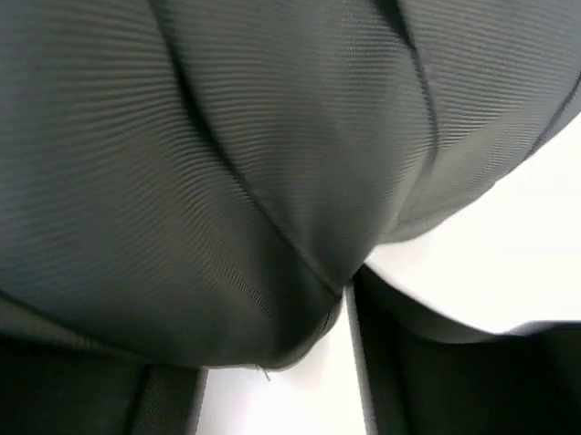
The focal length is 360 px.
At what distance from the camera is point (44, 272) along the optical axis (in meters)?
0.064

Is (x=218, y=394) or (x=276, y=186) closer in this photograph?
(x=276, y=186)

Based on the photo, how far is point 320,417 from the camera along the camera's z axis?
0.767 ft

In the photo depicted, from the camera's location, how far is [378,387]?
89 millimetres

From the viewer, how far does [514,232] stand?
0.200 meters

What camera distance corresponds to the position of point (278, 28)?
0.068 meters

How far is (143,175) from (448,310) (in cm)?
20.5

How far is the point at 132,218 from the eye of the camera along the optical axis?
0.069 metres

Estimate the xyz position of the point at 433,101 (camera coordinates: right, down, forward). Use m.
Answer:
(0.035, -0.029, 0.087)

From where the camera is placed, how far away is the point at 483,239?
19.5 centimetres

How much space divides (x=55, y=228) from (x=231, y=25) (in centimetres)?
4.7

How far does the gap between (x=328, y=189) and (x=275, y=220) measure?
16 mm

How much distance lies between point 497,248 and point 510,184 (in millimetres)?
41

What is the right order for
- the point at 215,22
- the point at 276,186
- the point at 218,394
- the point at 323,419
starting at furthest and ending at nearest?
the point at 323,419, the point at 218,394, the point at 276,186, the point at 215,22

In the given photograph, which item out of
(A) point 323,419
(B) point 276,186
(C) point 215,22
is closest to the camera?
(C) point 215,22

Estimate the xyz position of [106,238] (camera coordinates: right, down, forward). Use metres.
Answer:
(-0.034, 0.004, 0.067)

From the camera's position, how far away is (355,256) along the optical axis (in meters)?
0.115

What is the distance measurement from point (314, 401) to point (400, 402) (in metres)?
0.172

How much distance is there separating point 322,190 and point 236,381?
0.144 m

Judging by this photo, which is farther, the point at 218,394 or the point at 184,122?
the point at 218,394

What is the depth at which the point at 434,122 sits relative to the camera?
91 mm

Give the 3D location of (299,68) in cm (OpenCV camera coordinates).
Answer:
(0.2, -3.1, 7.3)

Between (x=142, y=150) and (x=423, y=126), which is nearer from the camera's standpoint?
(x=142, y=150)
